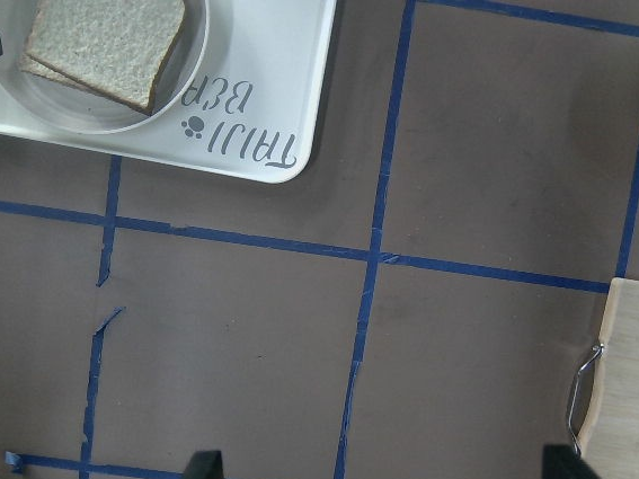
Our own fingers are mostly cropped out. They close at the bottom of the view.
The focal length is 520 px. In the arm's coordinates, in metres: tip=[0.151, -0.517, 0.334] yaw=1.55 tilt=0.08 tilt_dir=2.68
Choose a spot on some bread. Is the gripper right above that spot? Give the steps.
Bread: at (111, 45)
Where the gripper would land: (342, 319)
Gap right in the image ≈ -0.185 m
Gap up in the image ≈ 0.238 m
Image right, in the arm's axes = (cos(yaw), sin(yaw)) = (cos(1.55), sin(1.55)) = (0.021, 1.000)
Image up, in the arm's axes = (-sin(yaw), cos(yaw)) = (-1.000, 0.021)
Move = gap right * image right + gap up * image up = -0.185 * (0.021, 1.000) + 0.238 * (-1.000, 0.021) = (-0.242, -0.180) m
New position = tip + move = (0.151, -0.517) + (-0.242, -0.180) = (-0.091, -0.697) m
Length of the move = sqrt((-0.242)^2 + (-0.180)^2) = 0.302 m
Lined up (within 0.02 m)? 0.302 >= 0.02, so no
